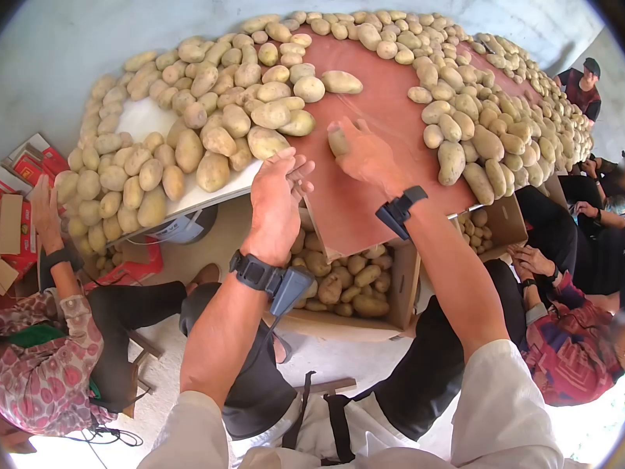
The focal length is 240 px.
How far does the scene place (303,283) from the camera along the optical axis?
28.6 cm

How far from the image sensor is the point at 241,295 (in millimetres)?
280

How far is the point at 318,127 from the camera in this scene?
1.544ft

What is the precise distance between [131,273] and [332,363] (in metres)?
0.77

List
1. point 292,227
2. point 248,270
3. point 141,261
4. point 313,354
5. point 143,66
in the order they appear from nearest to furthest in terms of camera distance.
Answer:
point 248,270
point 292,227
point 143,66
point 141,261
point 313,354

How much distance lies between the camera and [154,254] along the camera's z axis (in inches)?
28.75

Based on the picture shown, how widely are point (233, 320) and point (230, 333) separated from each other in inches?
0.74

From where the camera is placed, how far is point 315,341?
776 mm

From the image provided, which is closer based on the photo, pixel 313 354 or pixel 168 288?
pixel 168 288

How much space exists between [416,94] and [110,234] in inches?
31.76

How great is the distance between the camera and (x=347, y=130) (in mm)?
381

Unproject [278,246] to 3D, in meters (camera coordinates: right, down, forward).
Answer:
(-0.041, 0.015, 0.291)

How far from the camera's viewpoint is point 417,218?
311 mm

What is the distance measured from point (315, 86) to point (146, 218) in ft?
1.44

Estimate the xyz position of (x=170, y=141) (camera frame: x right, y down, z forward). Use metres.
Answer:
(-0.306, -0.205, 0.427)

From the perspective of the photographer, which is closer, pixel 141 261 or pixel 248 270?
pixel 248 270

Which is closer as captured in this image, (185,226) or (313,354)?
(185,226)

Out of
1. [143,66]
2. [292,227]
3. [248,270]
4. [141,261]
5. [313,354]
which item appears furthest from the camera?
[313,354]

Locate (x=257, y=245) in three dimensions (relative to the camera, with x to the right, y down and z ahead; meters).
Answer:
(-0.065, 0.013, 0.280)

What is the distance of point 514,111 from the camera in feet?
1.43

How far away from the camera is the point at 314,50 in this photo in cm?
54.4

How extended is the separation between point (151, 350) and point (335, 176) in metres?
0.91

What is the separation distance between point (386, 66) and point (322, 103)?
277 mm
